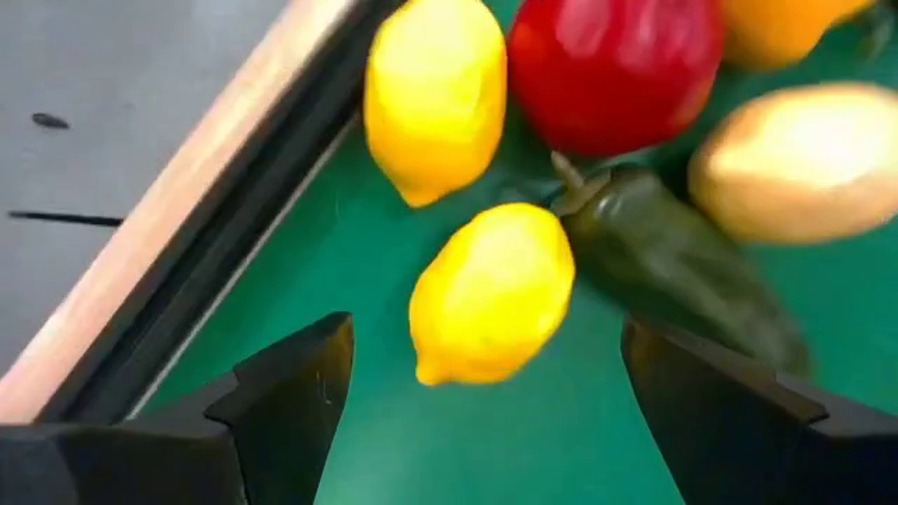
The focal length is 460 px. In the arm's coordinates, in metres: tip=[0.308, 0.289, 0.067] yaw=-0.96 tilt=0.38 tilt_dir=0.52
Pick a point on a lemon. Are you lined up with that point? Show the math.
Lemon: at (490, 292)
Where the gripper would land: (482, 322)
Offset right in the picture ≈ 0.002 m
Offset up in the picture ≈ 0.008 m
Picture right, in the arm's axes = (cos(yaw), sin(yaw)) = (cos(-0.96), sin(-0.96)) = (0.574, -0.819)
Picture up, in the arm's axes = (-sin(yaw), cos(yaw)) = (0.819, 0.574)
Move = offset right × picture right + offset up × picture up = 0.002 × (0.574, -0.819) + 0.008 × (0.819, 0.574) = (0.008, 0.003) m
New position = tip + move = (0.308, 0.289) + (0.008, 0.003) = (0.316, 0.292) m
Length of the move = √(0.008² + 0.003²) = 0.009 m
Lined up (within 0.02 m)? 0.009 < 0.02, so yes
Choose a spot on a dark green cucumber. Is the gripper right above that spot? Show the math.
Dark green cucumber: at (674, 260)
Where the gripper would land: (482, 322)
Offset right in the picture ≈ 0.068 m
Offset up in the picture ≈ 0.018 m
Picture right, in the arm's axes = (cos(yaw), sin(yaw)) = (cos(-0.96), sin(-0.96)) = (0.574, -0.819)
Picture up, in the arm's axes = (-sin(yaw), cos(yaw)) = (0.819, 0.574)
Move = offset right × picture right + offset up × picture up = 0.068 × (0.574, -0.819) + 0.018 × (0.819, 0.574) = (0.054, -0.045) m
New position = tip + move = (0.308, 0.289) + (0.054, -0.045) = (0.362, 0.244) m
Length of the move = √(0.054² + (-0.045)²) = 0.070 m
Lined up (within 0.02 m)? 0.070 ≥ 0.02, so no
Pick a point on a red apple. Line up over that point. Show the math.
Red apple: at (616, 63)
Where the gripper would land: (482, 322)
Offset right in the picture ≈ 0.038 m
Offset up in the picture ≈ 0.075 m
Picture right, in the arm's axes = (cos(yaw), sin(yaw)) = (cos(-0.96), sin(-0.96)) = (0.574, -0.819)
Picture up, in the arm's axes = (-sin(yaw), cos(yaw)) = (0.819, 0.574)
Move = offset right × picture right + offset up × picture up = 0.038 × (0.574, -0.819) + 0.075 × (0.819, 0.574) = (0.083, 0.012) m
New position = tip + move = (0.308, 0.289) + (0.083, 0.012) = (0.391, 0.301) m
Length of the move = √(0.083² + 0.012²) = 0.084 m
Lined up before the move (within 0.02 m)? 0.084 ≥ 0.02, so no
